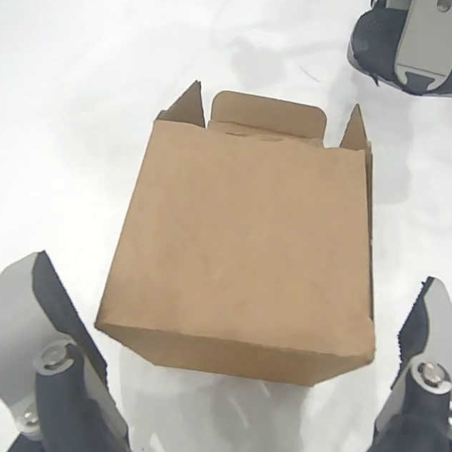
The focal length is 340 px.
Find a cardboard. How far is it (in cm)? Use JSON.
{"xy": [242, 265], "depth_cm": 10.5}
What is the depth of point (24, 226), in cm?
19.8
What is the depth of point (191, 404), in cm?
16.5
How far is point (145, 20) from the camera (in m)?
0.280
